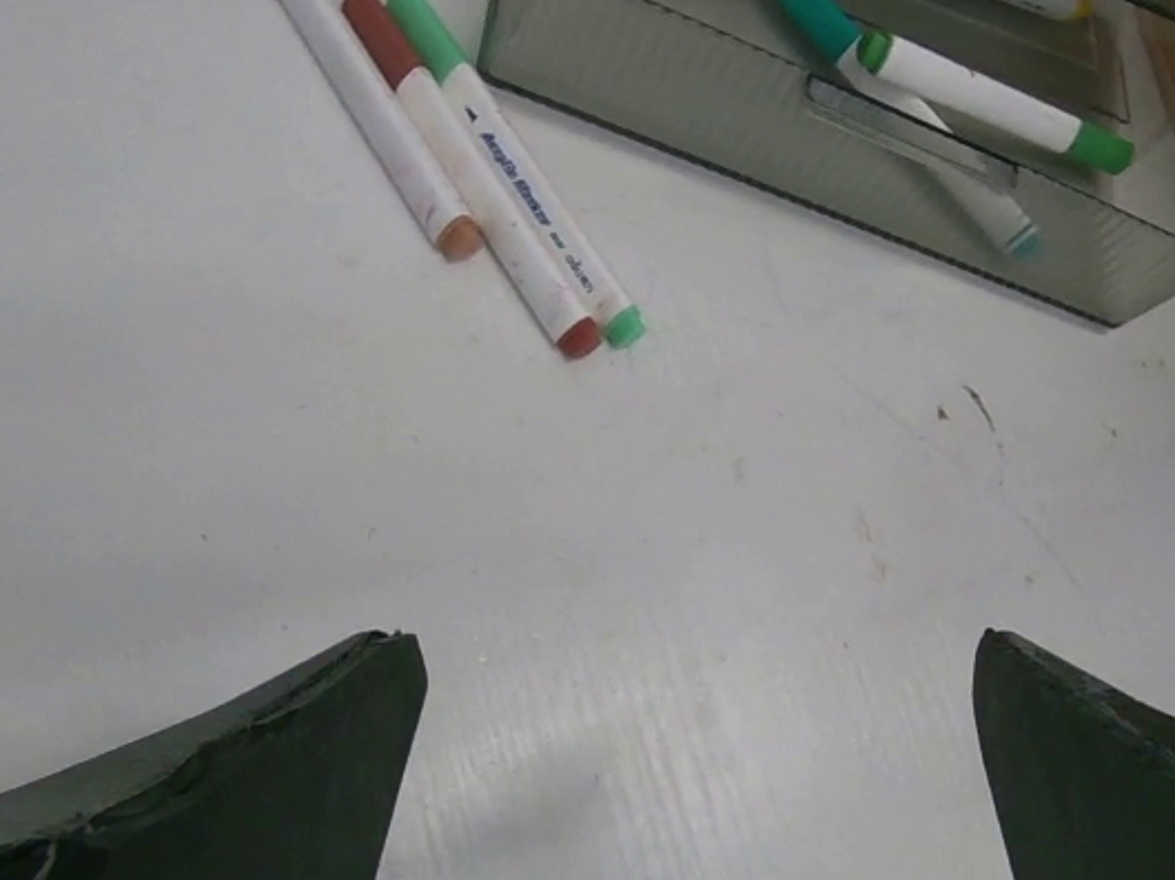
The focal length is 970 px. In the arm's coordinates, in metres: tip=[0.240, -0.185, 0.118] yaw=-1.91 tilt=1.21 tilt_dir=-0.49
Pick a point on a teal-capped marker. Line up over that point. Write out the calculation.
Teal-capped marker: at (612, 309)
Where the gripper would land: (536, 724)
Gap right in the image ≈ 0.012 m
Gap up in the image ≈ 0.114 m
Image right, in the arm's axes = (cos(yaw), sin(yaw)) = (cos(-1.91), sin(-1.91)) = (-0.333, -0.943)
Image up, in the arm's axes = (-sin(yaw), cos(yaw)) = (0.943, -0.333)
Move = gap right * image right + gap up * image up = 0.012 * (-0.333, -0.943) + 0.114 * (0.943, -0.333) = (0.104, -0.049) m
Target = tip + move = (0.240, -0.185) + (0.104, -0.049) = (0.344, -0.234) m
Distance to move = sqrt(0.104^2 + (-0.049)^2) = 0.115 m
Lined up before the move (within 0.02 m)? 0.115 >= 0.02, so no
